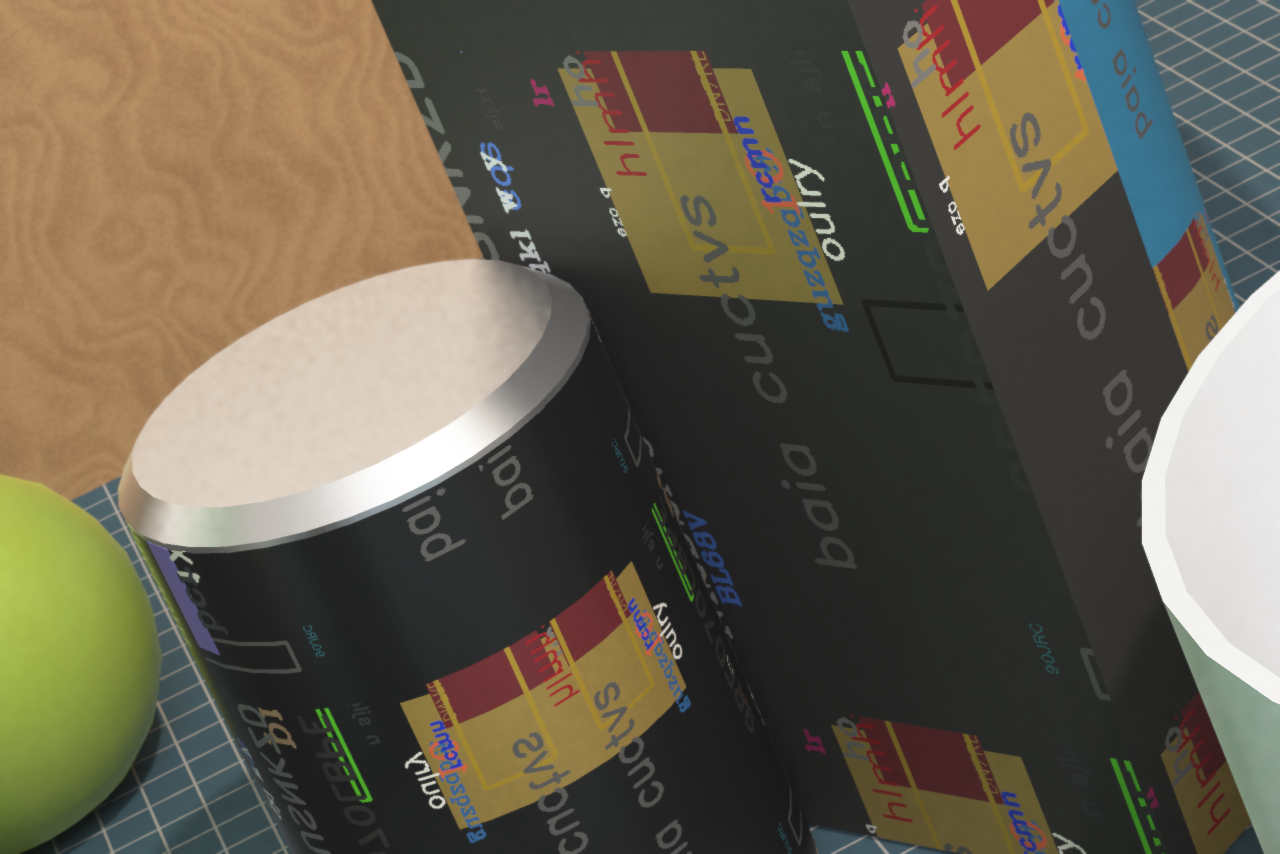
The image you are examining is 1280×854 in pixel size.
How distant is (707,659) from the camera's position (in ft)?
1.856

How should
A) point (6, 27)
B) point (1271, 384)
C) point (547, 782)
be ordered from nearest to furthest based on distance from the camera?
point (1271, 384)
point (547, 782)
point (6, 27)

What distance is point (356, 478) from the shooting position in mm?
527

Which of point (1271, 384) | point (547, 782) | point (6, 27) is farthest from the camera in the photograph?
point (6, 27)

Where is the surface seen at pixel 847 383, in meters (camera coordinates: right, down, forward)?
(0.029, -0.006, 0.544)

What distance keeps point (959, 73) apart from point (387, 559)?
0.103 meters

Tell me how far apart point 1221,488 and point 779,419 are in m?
0.085

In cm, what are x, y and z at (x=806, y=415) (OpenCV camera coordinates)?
(2.4, -0.2, 55.4)

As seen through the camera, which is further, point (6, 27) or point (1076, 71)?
point (6, 27)

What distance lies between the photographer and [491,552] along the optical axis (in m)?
0.533

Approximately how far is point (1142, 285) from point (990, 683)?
6.4 cm

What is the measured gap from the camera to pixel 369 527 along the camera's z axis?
52.6 cm

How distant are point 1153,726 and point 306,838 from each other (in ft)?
0.410

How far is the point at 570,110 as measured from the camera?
54.9cm

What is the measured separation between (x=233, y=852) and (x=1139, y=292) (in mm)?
217

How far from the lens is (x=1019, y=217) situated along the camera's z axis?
1.722ft

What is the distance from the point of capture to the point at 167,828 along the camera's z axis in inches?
27.32

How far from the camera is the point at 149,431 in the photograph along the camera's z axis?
22.27 inches

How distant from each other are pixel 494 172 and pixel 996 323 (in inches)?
3.45

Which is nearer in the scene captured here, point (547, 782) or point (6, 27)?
point (547, 782)

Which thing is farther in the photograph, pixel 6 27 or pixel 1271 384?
pixel 6 27

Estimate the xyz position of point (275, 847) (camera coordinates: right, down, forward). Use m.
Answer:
(-0.064, 0.074, 0.674)

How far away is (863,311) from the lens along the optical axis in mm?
532
